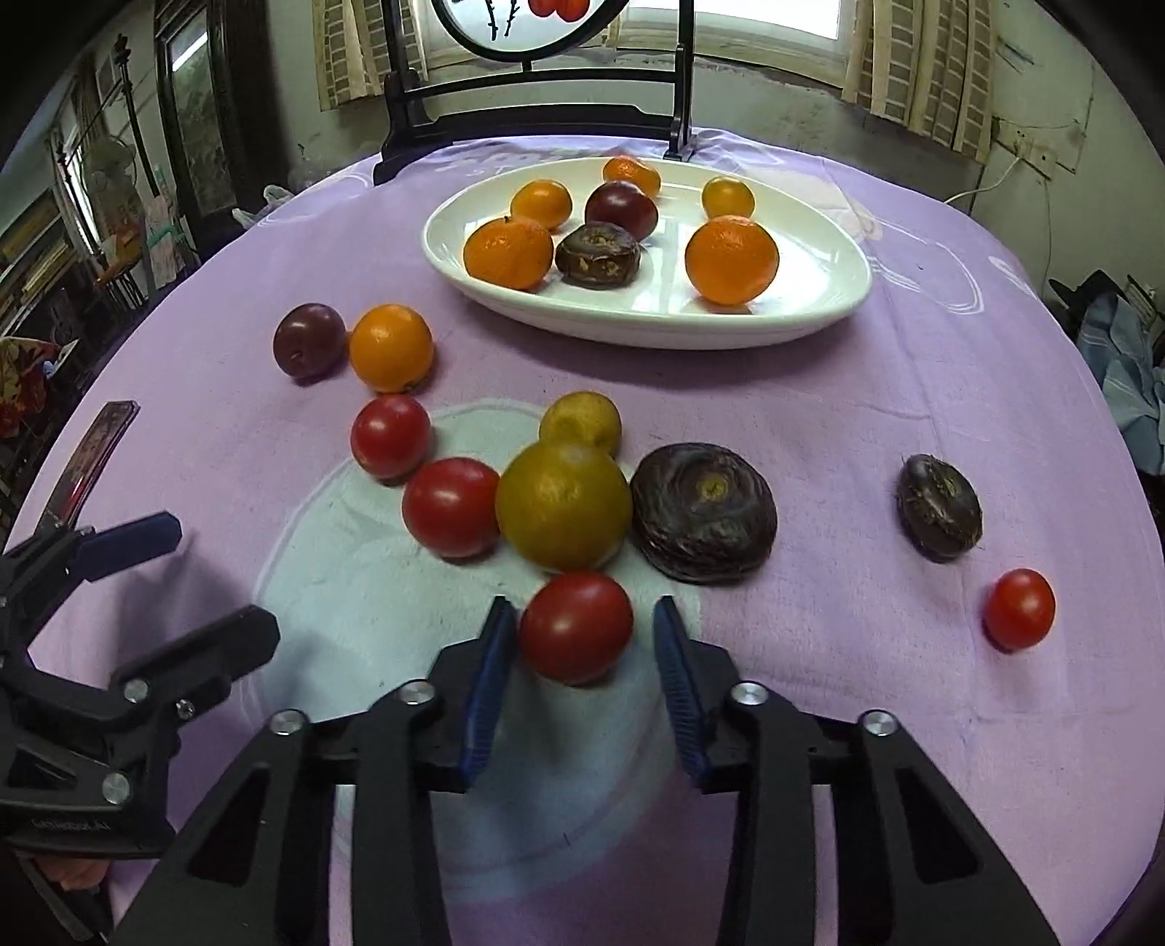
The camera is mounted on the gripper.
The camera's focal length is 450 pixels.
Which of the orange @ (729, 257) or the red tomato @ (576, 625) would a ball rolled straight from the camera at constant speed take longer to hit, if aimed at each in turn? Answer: The orange.
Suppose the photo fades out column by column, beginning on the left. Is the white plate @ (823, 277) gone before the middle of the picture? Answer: No.
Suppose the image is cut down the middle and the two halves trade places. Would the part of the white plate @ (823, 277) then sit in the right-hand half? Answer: No.
